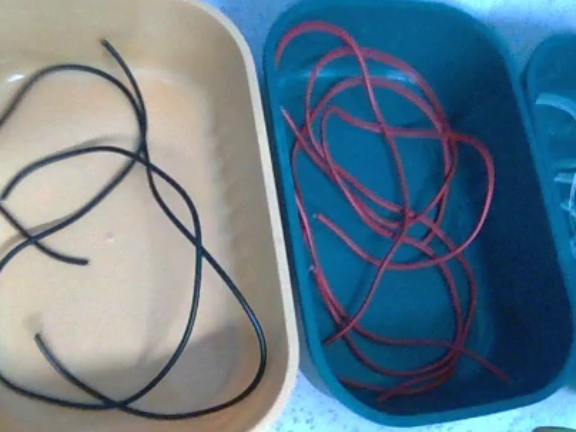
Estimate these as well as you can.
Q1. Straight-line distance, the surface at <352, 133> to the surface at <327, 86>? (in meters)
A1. 0.037

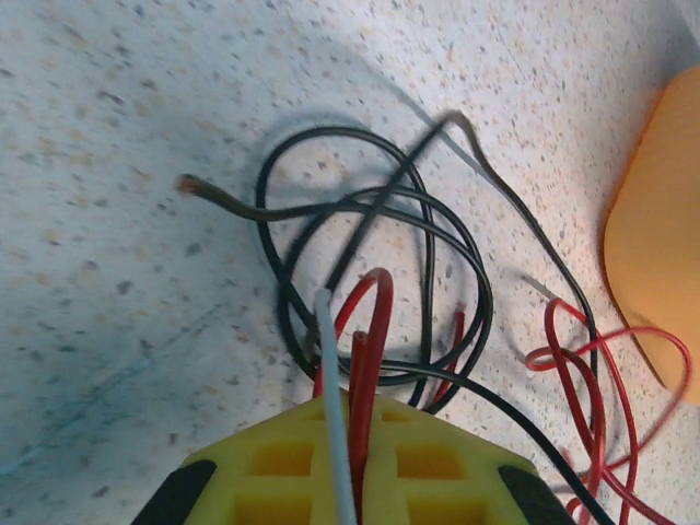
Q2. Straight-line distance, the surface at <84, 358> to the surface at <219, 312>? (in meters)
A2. 0.032

